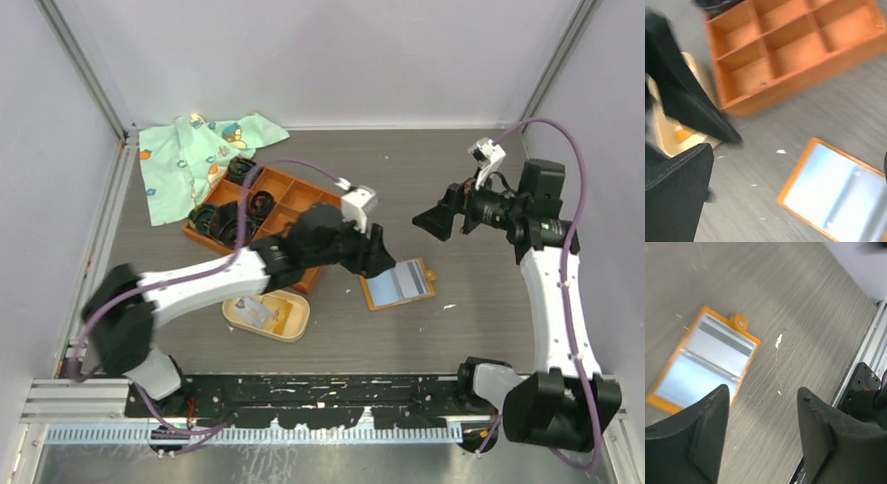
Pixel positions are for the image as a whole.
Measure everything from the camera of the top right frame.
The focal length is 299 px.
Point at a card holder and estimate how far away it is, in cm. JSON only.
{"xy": [666, 130], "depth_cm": 50.0}
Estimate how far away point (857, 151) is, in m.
0.395
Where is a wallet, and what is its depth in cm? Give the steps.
Location: (844, 200)
Edges: (827, 236), (875, 168)
Apparent size = √((875 - 827)² + (236 - 168)²) = 83 px
True size ≈ 10.3 cm
Distance from the camera = focal length × true size / apparent size = 299 × 10.3 / 83 = 37.1 cm
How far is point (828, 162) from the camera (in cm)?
39.8
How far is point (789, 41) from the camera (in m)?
0.483
